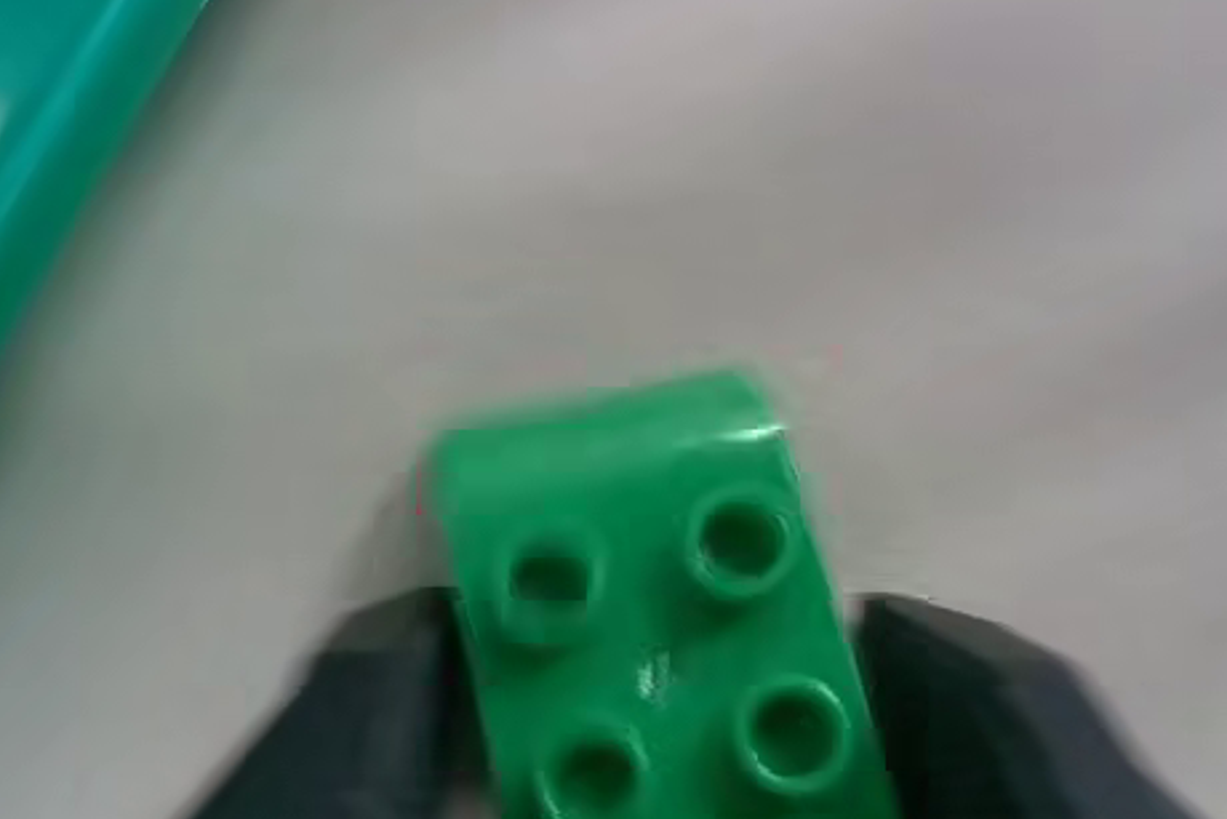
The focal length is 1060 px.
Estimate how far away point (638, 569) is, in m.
0.089
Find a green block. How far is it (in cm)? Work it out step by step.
Position in the image: (697, 796)
Opposite edges: (488, 749), (858, 670)
Apparent size = sqrt((858 - 488)^2 + (749 - 670)^2) = 378 px
Actual size: about 3.1 cm
Depth = focal length * actual size / apparent size = 1060 * 3.1 / 378 = 8.7 cm
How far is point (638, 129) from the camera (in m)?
0.122
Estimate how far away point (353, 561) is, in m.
0.106
